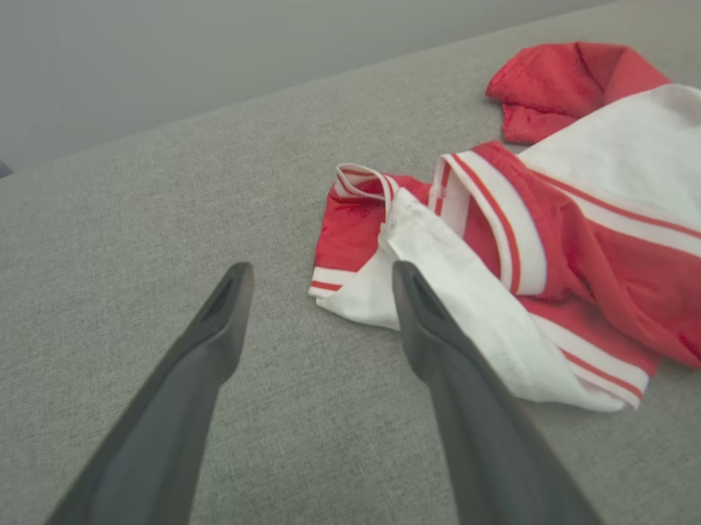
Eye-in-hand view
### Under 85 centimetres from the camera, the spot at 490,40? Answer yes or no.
Yes

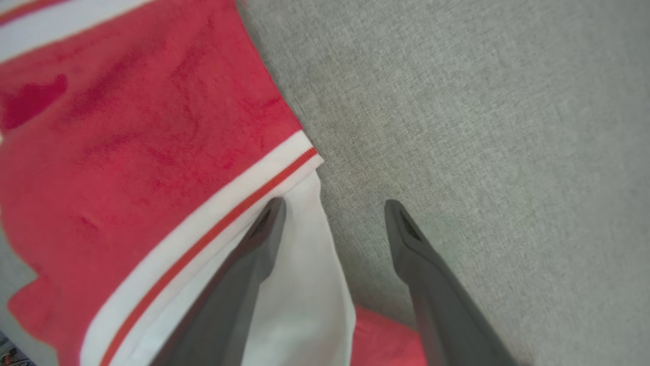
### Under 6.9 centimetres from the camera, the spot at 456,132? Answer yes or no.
No

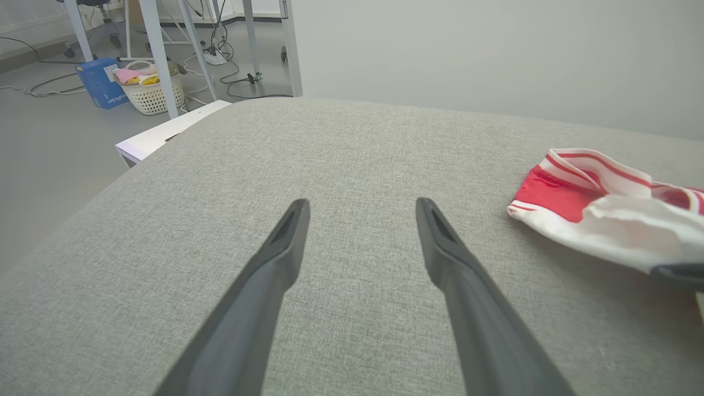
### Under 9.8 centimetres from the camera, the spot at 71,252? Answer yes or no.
No

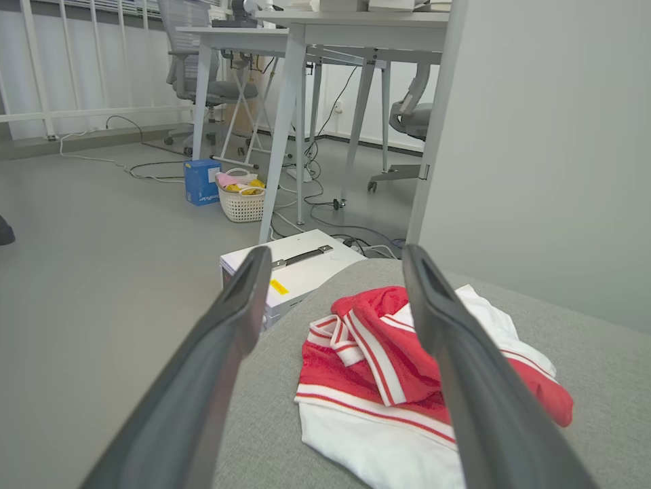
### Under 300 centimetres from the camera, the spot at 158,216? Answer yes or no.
Yes

